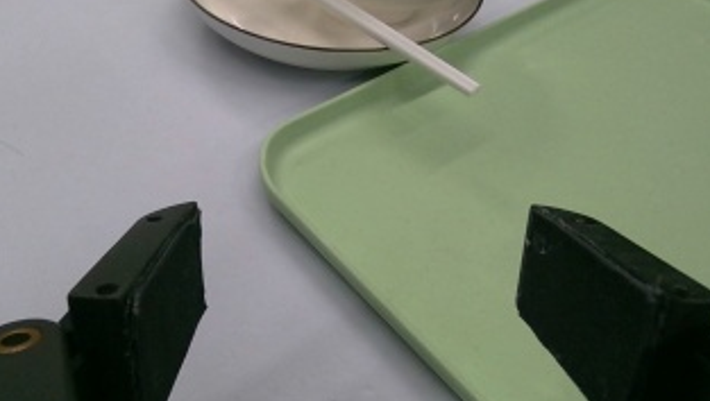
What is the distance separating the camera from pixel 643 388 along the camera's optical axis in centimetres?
7.5

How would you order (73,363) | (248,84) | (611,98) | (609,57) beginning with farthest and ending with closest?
1. (609,57)
2. (611,98)
3. (248,84)
4. (73,363)

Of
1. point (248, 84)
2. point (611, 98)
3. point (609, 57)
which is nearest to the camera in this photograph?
point (248, 84)

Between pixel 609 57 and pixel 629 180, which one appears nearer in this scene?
pixel 629 180

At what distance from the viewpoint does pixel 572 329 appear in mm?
90

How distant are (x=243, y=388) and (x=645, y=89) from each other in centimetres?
28.0

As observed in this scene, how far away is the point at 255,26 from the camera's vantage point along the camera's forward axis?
0.971ft

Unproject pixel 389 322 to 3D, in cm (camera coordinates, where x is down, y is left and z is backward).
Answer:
(4.5, -1.2, -17.8)

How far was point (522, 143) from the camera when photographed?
25.8cm

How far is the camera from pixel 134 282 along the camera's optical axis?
7.1 centimetres

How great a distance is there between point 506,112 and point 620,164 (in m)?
0.061

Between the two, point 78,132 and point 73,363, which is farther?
point 78,132

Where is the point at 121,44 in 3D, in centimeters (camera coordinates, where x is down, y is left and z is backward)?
(-9.1, 13.6, -28.0)

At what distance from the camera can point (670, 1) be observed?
15.05 inches

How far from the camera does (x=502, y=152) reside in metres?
0.251

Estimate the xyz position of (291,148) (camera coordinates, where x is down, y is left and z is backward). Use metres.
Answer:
(-0.024, 0.030, -0.232)

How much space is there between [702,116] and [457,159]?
0.153m

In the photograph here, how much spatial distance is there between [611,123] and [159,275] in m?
0.267

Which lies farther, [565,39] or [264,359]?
[565,39]

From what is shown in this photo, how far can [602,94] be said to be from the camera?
296 millimetres

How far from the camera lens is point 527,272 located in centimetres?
10.8

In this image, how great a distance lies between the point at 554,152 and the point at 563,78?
6.9 centimetres

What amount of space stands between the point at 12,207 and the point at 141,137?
65 mm
